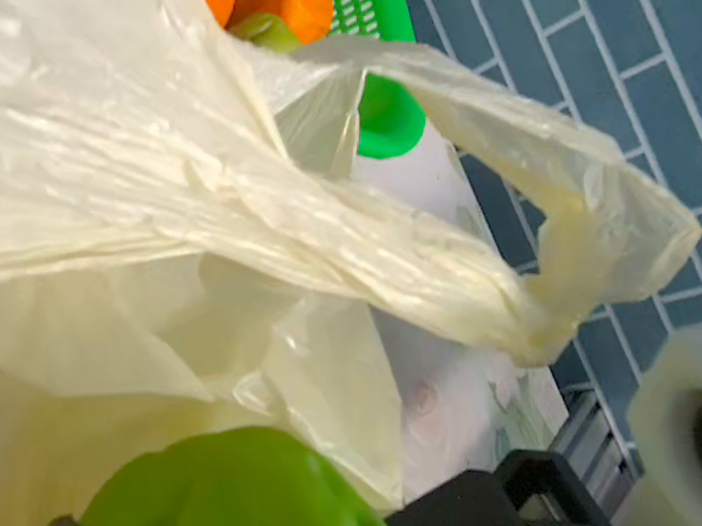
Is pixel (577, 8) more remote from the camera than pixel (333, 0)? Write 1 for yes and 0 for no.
1

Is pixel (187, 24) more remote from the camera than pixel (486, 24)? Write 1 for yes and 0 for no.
0

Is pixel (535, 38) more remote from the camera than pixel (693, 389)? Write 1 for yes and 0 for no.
1

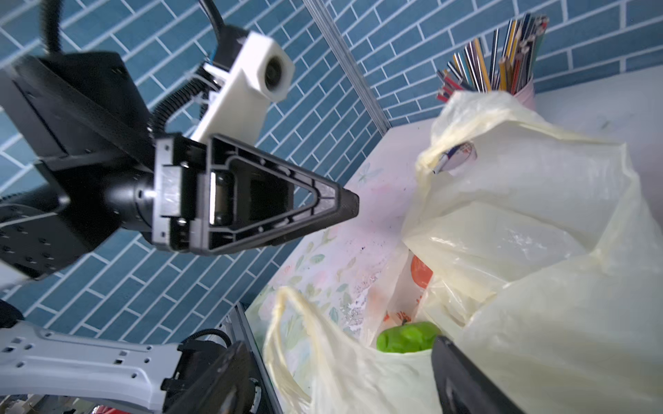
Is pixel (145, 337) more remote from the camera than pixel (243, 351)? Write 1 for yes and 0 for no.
1

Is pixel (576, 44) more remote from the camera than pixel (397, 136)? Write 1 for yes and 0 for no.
0

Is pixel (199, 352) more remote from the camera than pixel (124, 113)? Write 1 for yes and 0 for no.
1

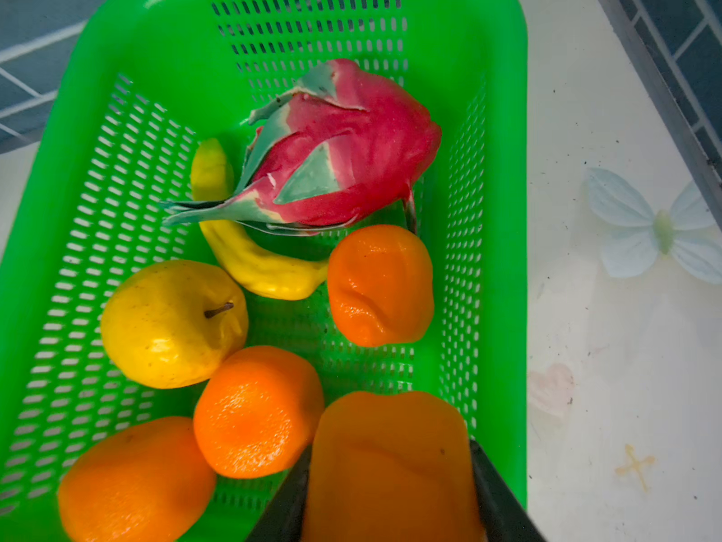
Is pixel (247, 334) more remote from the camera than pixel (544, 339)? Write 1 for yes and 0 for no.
1

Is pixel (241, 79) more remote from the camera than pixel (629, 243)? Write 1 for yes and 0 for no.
1

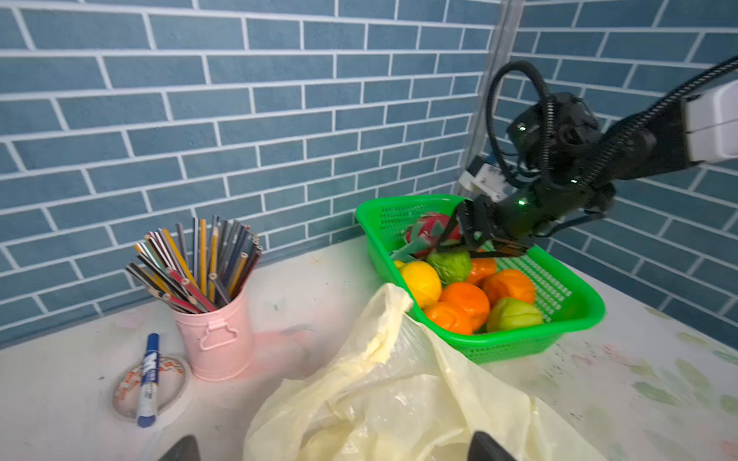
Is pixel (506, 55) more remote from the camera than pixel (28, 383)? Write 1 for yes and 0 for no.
1

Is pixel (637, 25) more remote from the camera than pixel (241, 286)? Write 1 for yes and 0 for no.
1

